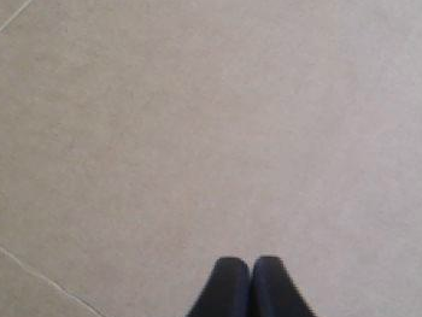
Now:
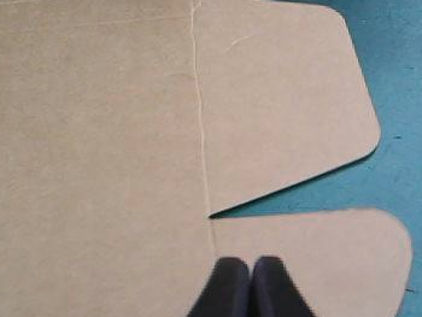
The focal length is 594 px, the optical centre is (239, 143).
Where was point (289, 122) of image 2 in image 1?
[286, 46]
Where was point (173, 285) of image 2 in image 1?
[161, 224]
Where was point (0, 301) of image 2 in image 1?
out of view
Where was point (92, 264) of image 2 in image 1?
[75, 202]
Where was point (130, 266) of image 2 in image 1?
[116, 205]
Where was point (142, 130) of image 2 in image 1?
[126, 55]
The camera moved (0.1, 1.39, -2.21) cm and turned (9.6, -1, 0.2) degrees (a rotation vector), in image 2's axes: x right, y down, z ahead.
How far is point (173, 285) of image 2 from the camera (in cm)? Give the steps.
Match in image 1: (161, 224)
Lens distortion: small
Without the rotation = (161, 224) rotated by (-9.6, 1, -0.2) degrees = (169, 329)
Shift in y = 329 - 285 = 44 px
Pixels from centre = 329 - 143 = 186 px
Depth = (focal length * move down - pixels from centre * move ahead) / shift = (594 * 1.39 - 186 * (-2.21)) / 44 = (825.66 - (-411.06)) / 44 = 1236.72 / 44 = 28.1 cm
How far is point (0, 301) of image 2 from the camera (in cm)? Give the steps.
Match in image 1: out of view, so can't triangulate
Depth: about 27.2 cm
